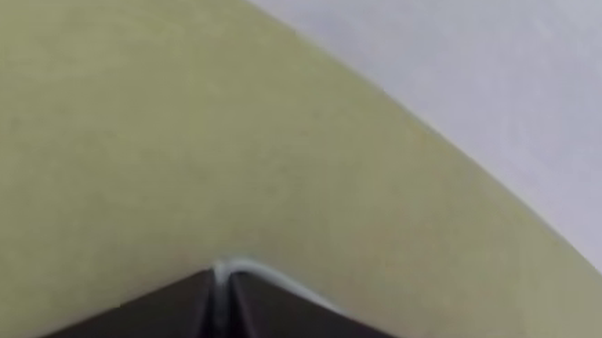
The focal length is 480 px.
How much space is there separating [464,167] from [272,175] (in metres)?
0.09

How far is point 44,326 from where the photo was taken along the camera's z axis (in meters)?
0.09

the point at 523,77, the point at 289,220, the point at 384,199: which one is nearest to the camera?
the point at 289,220

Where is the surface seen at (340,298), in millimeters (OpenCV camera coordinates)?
(11, 35, 127)

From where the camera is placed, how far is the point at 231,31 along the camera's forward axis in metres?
0.15

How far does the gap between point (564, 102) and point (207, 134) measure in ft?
0.87

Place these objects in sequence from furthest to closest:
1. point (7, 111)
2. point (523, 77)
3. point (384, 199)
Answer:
point (523, 77) > point (384, 199) > point (7, 111)

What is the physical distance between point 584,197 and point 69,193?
0.37 meters

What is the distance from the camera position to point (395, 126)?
0.17 m

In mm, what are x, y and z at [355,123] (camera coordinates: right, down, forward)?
(19, -15, 160)

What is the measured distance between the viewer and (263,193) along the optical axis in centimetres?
13.0

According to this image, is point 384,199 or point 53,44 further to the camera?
point 384,199

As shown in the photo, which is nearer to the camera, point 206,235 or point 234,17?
point 206,235

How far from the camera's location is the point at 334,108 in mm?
158

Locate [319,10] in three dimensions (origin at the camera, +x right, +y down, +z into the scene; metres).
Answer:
(0.014, -0.104, 0.303)

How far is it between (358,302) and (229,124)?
62mm

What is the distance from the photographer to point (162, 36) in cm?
13.7

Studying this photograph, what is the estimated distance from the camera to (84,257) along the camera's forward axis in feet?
0.33

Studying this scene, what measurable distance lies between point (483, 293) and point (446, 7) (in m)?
0.18

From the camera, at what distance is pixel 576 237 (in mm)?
368

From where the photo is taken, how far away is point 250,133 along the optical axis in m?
0.14

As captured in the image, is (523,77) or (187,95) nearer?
(187,95)

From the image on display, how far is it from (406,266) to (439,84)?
20.2 centimetres
